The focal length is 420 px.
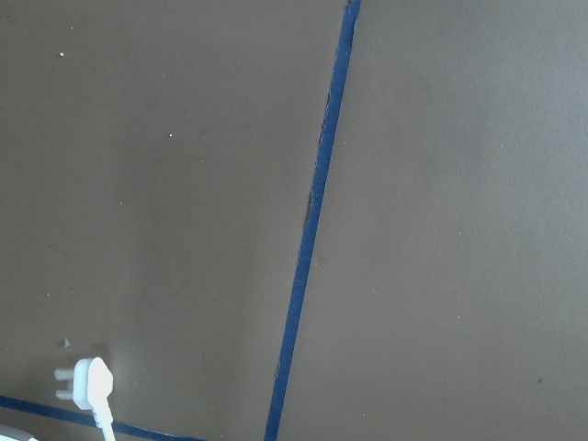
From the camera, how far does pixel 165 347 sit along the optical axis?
1.108ft

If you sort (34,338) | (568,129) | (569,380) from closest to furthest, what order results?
(568,129)
(569,380)
(34,338)

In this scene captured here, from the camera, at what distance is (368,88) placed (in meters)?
0.304

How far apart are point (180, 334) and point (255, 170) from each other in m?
0.143

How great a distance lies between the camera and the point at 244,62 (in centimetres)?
30.7

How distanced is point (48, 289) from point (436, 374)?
0.313 metres

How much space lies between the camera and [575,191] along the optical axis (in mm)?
303

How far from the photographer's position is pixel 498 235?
31.1cm

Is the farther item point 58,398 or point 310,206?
point 58,398

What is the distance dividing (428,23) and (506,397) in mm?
284

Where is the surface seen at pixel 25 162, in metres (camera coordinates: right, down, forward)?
(-0.208, -0.044, 0.326)

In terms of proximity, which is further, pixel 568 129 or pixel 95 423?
pixel 95 423

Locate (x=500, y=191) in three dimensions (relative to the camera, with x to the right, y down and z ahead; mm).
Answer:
(148, -20, 307)

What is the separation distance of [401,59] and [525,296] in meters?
0.196

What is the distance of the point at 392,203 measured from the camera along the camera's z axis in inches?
12.32

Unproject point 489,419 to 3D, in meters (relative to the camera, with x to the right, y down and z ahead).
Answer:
(0.151, 0.155, 0.329)

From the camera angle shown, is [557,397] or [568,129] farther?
[557,397]

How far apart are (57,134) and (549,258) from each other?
379 mm

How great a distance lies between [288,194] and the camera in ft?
1.040

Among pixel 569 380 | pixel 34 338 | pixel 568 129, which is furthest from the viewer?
pixel 34 338

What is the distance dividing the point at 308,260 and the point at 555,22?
0.785 feet

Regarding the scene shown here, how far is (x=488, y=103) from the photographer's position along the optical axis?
30.0 centimetres

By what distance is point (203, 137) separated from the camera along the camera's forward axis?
316 millimetres
